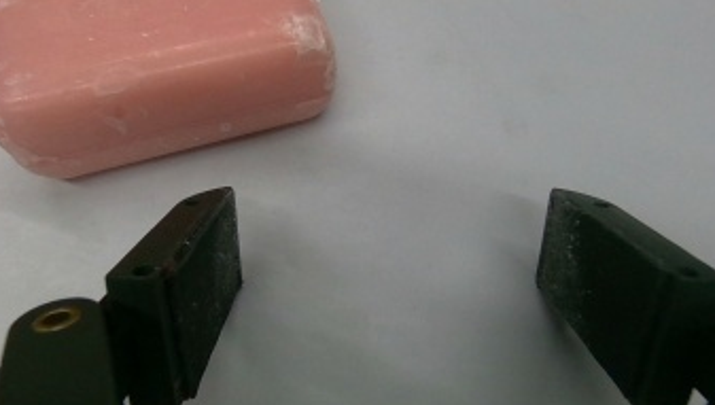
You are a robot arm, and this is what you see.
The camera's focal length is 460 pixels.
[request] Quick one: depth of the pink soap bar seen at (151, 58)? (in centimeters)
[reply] About 9.9 centimeters.
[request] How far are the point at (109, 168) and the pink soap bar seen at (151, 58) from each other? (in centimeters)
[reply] Around 3.6 centimeters, point to point.
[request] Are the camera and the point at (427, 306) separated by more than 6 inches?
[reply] no
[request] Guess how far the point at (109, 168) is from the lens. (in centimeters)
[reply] Depth: 11.9 centimeters.
